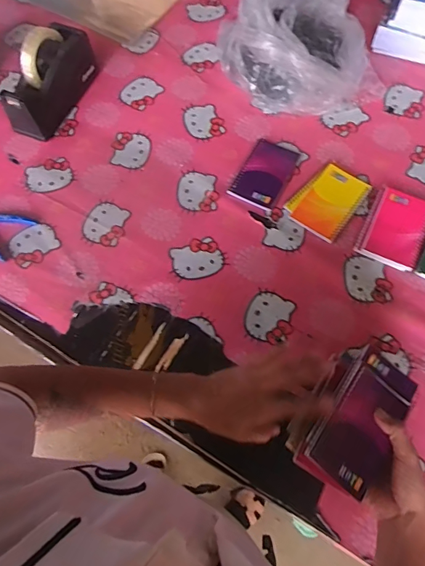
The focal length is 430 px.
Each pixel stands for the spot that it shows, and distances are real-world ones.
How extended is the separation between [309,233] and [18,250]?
490 mm

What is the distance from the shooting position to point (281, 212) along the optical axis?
74.1cm

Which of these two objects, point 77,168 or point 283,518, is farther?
point 283,518

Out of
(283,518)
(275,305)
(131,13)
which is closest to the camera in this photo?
(275,305)

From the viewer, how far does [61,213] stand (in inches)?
29.99

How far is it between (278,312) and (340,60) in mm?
484

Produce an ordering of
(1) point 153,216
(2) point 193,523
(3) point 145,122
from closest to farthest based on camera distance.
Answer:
1. (2) point 193,523
2. (1) point 153,216
3. (3) point 145,122

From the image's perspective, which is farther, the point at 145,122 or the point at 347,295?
the point at 145,122

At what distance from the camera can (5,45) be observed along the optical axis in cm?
97.8

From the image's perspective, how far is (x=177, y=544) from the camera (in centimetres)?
25.4

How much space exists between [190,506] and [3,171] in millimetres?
711

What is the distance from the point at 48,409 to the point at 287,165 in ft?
1.843

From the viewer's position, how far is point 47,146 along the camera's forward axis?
2.683 ft

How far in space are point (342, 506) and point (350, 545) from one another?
4.7 cm

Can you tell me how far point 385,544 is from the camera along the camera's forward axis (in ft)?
1.540

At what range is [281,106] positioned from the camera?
82.0 cm

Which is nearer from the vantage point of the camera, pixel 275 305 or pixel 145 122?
pixel 275 305

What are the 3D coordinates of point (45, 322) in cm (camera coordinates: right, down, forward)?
(-26.3, 6.2, 68.3)

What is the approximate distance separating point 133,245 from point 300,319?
11.80 inches

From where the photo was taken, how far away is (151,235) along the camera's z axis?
735 mm

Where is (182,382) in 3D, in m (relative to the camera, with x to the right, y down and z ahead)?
(-0.036, 0.119, 0.518)

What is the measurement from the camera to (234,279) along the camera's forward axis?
0.698 metres

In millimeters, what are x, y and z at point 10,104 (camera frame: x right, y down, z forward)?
(-358, -318, 772)
